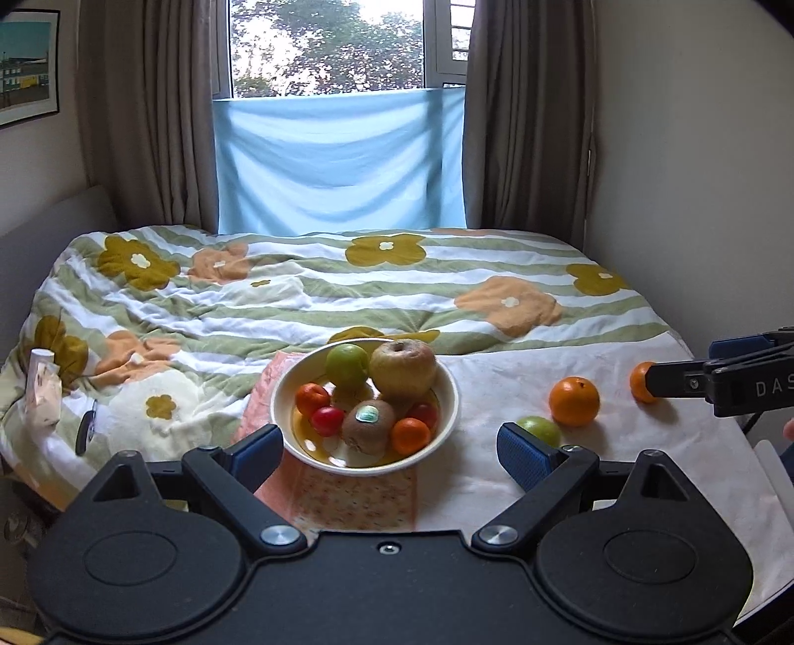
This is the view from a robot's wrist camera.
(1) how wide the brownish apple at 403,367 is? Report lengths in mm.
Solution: 71 millimetres
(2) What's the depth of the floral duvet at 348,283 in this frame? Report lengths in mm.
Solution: 1037 millimetres
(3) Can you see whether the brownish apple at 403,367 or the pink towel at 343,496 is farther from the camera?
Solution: the brownish apple
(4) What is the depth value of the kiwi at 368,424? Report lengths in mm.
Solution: 336 millimetres
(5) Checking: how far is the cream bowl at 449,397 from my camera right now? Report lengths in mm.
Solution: 381 millimetres
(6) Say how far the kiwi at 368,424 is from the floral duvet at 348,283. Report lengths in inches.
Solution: 29.5 inches
